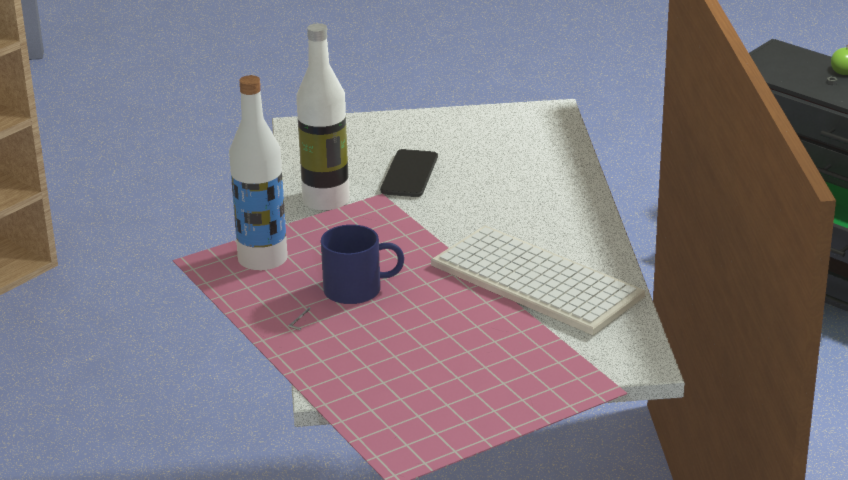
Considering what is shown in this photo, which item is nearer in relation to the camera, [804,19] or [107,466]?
[107,466]

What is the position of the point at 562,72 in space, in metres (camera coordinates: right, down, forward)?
(0.369, -0.446, 4.950)

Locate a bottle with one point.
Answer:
(257, 185)

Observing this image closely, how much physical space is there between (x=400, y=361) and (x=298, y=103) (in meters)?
0.505

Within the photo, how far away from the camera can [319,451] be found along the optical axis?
11.677 feet

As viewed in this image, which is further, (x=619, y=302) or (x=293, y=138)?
(x=293, y=138)

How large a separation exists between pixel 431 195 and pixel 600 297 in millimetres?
419

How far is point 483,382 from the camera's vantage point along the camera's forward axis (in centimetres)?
255.0

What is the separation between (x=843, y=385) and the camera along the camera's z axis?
3712 millimetres

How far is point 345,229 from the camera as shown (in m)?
2.753

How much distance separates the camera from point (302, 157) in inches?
115.43

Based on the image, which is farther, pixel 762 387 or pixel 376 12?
pixel 376 12

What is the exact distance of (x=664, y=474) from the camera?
3480 millimetres

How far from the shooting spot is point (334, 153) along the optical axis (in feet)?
9.560

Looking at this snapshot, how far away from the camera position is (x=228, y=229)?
427.9 centimetres

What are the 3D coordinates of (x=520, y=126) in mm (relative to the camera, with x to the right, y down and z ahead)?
(166, -195, 3199)

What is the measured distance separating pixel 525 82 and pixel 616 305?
7.471 ft

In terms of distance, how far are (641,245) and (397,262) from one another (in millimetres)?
1537
